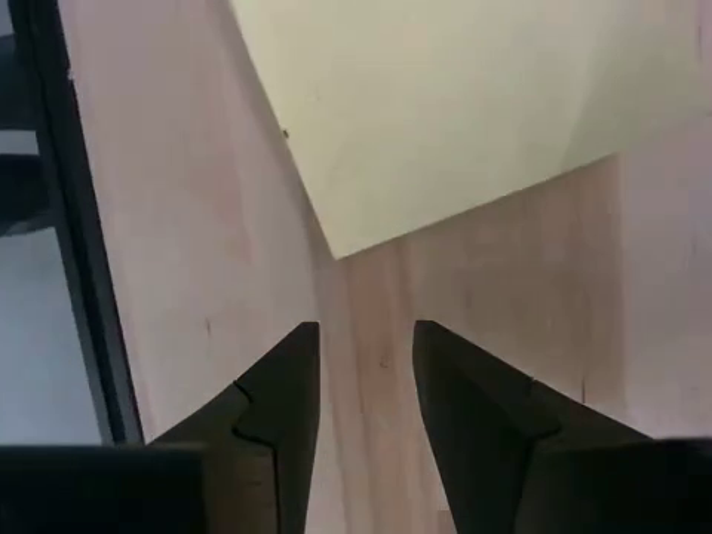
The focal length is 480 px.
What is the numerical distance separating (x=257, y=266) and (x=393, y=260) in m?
0.039

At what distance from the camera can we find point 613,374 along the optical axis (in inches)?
4.16

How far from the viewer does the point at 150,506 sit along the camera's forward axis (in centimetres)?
3.3

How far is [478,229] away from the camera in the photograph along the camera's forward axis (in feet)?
0.356

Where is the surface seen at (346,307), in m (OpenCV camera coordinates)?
(-0.003, 0.010, 0.124)

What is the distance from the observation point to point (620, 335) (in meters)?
0.103

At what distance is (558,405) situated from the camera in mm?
69

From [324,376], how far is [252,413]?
0.222 ft

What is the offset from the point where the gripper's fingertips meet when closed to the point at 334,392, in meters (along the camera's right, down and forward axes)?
(-0.010, 0.016, 0.021)

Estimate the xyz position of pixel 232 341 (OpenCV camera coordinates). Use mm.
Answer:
(-36, 22, 138)

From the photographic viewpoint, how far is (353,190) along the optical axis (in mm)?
112

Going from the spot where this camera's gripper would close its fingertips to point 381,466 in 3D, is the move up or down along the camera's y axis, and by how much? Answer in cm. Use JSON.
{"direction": "down", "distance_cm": 3.6}

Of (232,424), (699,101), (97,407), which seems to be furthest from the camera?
(97,407)

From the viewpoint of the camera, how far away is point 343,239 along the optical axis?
0.117 meters

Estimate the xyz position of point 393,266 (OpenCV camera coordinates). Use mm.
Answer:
(9, 0, 117)

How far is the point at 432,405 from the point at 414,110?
60 mm

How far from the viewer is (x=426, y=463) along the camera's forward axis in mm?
126

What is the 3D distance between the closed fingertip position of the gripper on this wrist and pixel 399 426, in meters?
0.029

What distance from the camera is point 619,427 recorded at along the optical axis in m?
0.064

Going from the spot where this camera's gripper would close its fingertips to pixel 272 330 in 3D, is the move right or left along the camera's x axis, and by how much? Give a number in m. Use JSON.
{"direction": "left", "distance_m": 0.028}

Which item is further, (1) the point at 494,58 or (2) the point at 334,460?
(2) the point at 334,460

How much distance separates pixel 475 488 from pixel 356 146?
73 millimetres

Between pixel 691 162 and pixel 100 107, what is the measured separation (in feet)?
0.483

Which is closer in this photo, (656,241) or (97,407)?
(656,241)

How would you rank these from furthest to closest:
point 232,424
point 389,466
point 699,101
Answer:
point 389,466 > point 699,101 > point 232,424

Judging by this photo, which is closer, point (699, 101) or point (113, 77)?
point (699, 101)

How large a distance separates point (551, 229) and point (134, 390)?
0.135 m
